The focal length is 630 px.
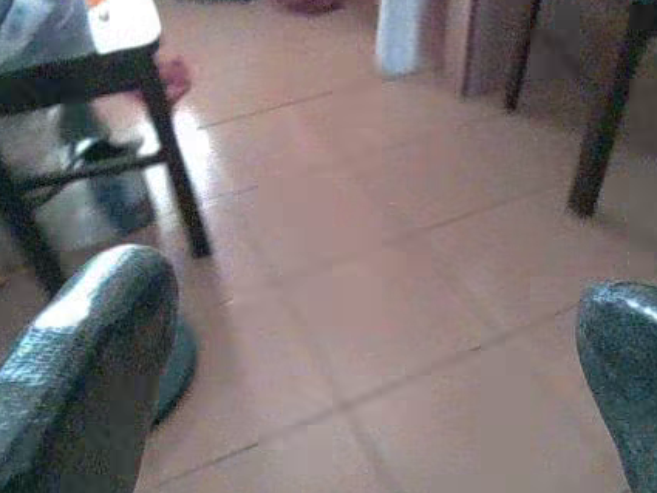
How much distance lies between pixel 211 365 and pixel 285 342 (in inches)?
4.70

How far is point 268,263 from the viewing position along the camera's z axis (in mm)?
1123

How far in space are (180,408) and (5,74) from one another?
51.0cm

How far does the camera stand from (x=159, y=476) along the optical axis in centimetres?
85.9

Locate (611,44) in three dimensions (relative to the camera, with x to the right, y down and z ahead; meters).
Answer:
(0.454, -0.325, 1.007)

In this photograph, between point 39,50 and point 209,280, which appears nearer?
point 39,50

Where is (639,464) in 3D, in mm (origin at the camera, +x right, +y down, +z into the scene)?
(41, 29, 82)

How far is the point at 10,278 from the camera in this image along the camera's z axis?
42.98 inches

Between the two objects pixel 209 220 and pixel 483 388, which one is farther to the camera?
pixel 209 220

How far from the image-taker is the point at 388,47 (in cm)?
153.0

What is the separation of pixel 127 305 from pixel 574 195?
1.199 metres

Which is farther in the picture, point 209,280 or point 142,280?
point 209,280

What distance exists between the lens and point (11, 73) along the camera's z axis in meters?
0.818

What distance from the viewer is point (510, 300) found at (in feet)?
3.408

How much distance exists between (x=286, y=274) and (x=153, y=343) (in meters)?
1.012

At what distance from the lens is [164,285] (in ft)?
0.303

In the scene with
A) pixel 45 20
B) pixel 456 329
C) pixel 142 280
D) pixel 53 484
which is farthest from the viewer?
pixel 456 329

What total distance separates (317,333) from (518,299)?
33.6cm

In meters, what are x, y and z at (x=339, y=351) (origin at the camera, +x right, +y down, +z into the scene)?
(0.017, 0.164, 0.982)

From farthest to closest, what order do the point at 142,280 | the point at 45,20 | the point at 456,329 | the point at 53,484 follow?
the point at 456,329 → the point at 45,20 → the point at 142,280 → the point at 53,484

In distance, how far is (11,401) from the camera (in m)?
0.062

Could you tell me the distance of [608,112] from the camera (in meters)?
1.042

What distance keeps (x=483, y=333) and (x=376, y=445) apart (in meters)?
0.256
